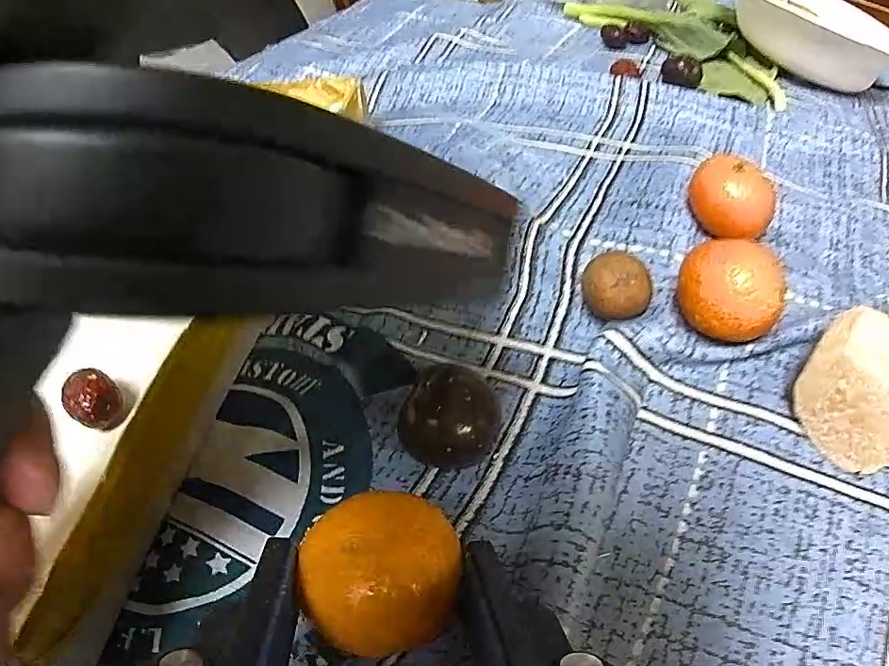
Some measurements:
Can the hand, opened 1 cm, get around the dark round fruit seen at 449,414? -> No.
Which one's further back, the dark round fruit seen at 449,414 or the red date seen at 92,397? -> red date
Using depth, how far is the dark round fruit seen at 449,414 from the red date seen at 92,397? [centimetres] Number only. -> 12
